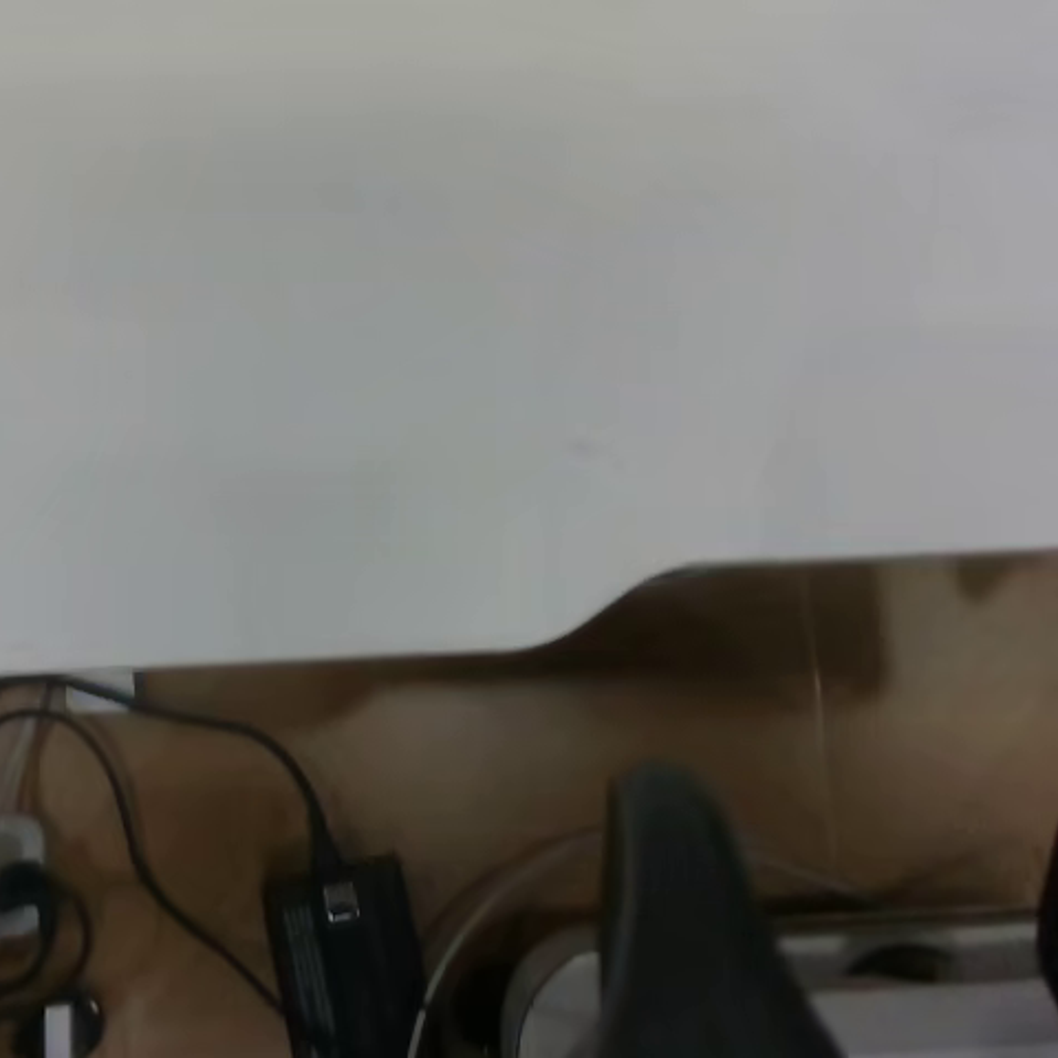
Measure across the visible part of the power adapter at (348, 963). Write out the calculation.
Real size ≈ 11.7 cm
Opposite edges: (279, 978), (420, 949)
Apparent size = √((420 − 279)² + (978 − 949)²) = 144 px
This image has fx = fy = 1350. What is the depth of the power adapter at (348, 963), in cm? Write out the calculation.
Depth = focal length × real size / apparent size = 1350 × 11.7 / 144 = 109.7 cm
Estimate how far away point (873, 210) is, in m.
0.451
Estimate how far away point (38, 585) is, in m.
0.433
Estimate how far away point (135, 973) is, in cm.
115.8
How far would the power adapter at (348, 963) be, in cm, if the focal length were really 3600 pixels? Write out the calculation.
Depth = focal length × real size / apparent size = 3600 × 11.7 / 144 = 292.5 cm
